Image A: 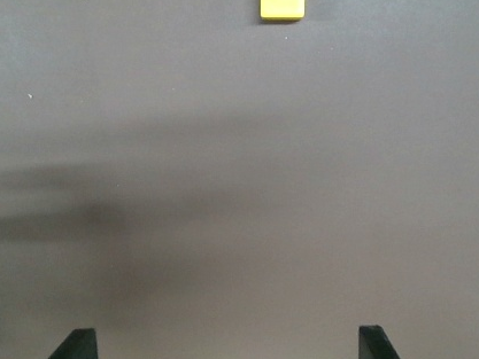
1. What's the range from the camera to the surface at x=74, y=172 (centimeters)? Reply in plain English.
The distance between the lens and the surface at x=74, y=172 is 62.6 cm.
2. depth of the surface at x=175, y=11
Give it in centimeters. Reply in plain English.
The estimated depth of the surface at x=175, y=11 from the camera is 55.3 cm.
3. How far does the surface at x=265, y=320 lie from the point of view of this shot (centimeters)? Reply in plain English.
The scene depth at the surface at x=265, y=320 is 67.0 cm.
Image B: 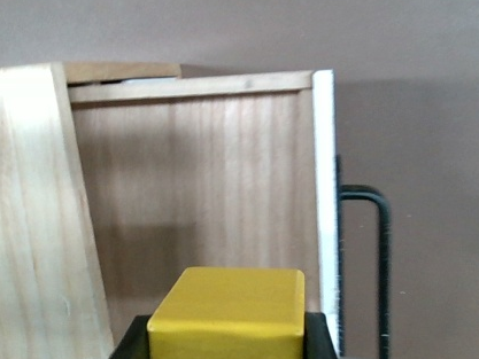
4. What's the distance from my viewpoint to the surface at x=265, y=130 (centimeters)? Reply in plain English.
The camera is separated from the surface at x=265, y=130 by 29.8 cm.
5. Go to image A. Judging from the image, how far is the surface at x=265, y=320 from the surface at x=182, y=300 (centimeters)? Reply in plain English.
Straight-line distance, the surface at x=265, y=320 to the surface at x=182, y=300: 12.8 cm.
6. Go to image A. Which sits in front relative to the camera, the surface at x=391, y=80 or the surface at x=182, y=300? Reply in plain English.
The surface at x=391, y=80 and the surface at x=182, y=300 differ in depth, and the closer of them is the surface at x=391, y=80.
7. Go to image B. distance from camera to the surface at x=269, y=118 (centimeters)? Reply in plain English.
The distance between the lens and the surface at x=269, y=118 is 29.4 cm.
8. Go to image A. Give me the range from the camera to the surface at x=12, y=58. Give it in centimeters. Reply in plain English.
The surface at x=12, y=58 has a depth from the camera of 58.7 cm.
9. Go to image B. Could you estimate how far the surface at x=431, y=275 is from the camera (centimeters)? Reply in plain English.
The estimated depth of the surface at x=431, y=275 from the camera is 42.6 cm.
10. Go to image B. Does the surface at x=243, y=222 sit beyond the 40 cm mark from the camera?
nope
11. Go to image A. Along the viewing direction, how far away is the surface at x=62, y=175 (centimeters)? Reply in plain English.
The estimated depth of the surface at x=62, y=175 from the camera is 62.9 cm.
